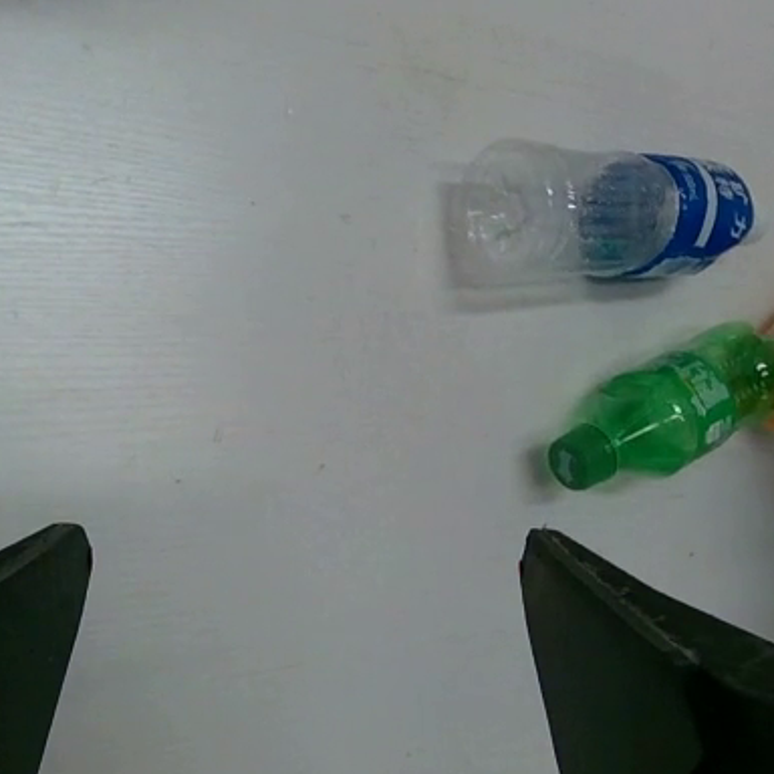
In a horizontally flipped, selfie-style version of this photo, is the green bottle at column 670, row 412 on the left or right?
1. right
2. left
2
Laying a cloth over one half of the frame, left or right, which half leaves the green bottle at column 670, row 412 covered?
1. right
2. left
1
